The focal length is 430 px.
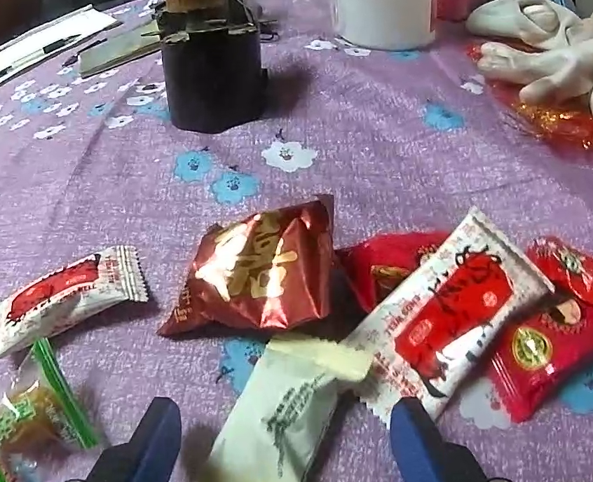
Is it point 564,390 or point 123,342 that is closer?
point 564,390

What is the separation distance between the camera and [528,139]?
0.208 m

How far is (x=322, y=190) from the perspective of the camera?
0.639 feet

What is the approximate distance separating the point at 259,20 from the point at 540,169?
11.32 inches

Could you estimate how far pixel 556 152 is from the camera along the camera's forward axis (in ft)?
0.663

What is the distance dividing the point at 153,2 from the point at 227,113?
1.327 feet

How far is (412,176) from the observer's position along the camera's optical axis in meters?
0.198

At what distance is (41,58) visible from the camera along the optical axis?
442 mm

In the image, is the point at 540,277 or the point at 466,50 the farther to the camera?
the point at 466,50

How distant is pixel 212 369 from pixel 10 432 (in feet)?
0.235

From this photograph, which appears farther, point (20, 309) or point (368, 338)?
point (20, 309)

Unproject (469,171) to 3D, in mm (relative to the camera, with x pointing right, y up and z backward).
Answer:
(79, 33, -186)

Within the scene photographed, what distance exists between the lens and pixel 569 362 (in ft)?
0.359

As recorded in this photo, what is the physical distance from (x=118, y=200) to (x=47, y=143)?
11.2 cm

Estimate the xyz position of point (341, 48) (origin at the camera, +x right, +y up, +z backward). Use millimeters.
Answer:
(36, 155, -322)

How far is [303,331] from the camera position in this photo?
14.0 cm

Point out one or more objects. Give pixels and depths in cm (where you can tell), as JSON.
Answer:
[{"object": "dark red foil bag", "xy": [260, 269], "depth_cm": 13.4}, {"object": "clear green-edged candy", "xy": [30, 417]}, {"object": "white-and-red packet", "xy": [64, 301], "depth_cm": 14.4}, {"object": "pale cream packet", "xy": [289, 422], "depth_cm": 10.6}]

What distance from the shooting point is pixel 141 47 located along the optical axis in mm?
370
